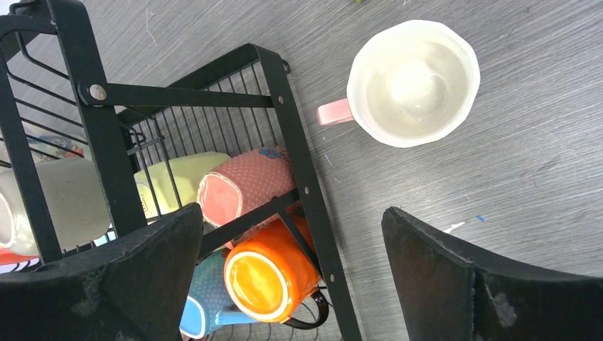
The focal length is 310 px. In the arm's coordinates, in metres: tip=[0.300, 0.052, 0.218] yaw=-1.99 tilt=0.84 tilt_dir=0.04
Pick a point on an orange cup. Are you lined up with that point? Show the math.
Orange cup: pixel (271, 273)
Spot straight below the gripper: (380, 166)
Error right in the picture: about -0.072 m
Error up in the picture: about -0.091 m
Picture right, in the arm's axes = (cos(yaw), sin(yaw)) = (cos(-1.99), sin(-1.99)) = (-0.407, -0.913)
Picture up, in the arm's axes = (-sin(yaw), cos(yaw)) = (0.913, -0.407)
Move = error right * picture right + error up * picture up = -0.072 * (-0.407, -0.913) + (-0.091) * (0.913, -0.407) = (-0.054, 0.103) m
Goal = tip + move = (0.300, 0.052) + (-0.054, 0.103) = (0.246, 0.155) m
Length of the move = sqrt((-0.054)^2 + 0.103^2) = 0.116 m
Lined up (within 0.02 m)? 0.116 >= 0.02, so no
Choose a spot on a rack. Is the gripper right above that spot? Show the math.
Rack: pixel (222, 122)
Spot straight below the gripper: (380, 166)
Error right in the picture: about -0.207 m
Error up in the picture: about 0.050 m
Picture right, in the arm's axes = (cos(yaw), sin(yaw)) = (cos(-1.99), sin(-1.99)) = (-0.407, -0.913)
Picture up, in the arm's axes = (-sin(yaw), cos(yaw)) = (0.913, -0.407)
Move = error right * picture right + error up * picture up = -0.207 * (-0.407, -0.913) + 0.050 * (0.913, -0.407) = (0.130, 0.169) m
Goal = tip + move = (0.300, 0.052) + (0.130, 0.169) = (0.430, 0.221) m
Length of the move = sqrt(0.130^2 + 0.169^2) = 0.213 m
Lined up (within 0.02 m)? 0.213 >= 0.02, so no
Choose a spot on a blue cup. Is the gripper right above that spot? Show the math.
Blue cup: pixel (212, 312)
Spot straight below the gripper: (380, 166)
Error right in the picture: about -0.138 m
Error up in the picture: about -0.142 m
Picture right, in the arm's axes = (cos(yaw), sin(yaw)) = (cos(-1.99), sin(-1.99)) = (-0.407, -0.913)
Picture up, in the arm's axes = (-sin(yaw), cos(yaw)) = (0.913, -0.407)
Move = error right * picture right + error up * picture up = -0.138 * (-0.407, -0.913) + (-0.142) * (0.913, -0.407) = (-0.073, 0.184) m
Goal = tip + move = (0.300, 0.052) + (-0.073, 0.184) = (0.227, 0.236) m
Length of the move = sqrt((-0.073)^2 + 0.184^2) = 0.198 m
Lined up (within 0.02 m)? 0.198 >= 0.02, so no
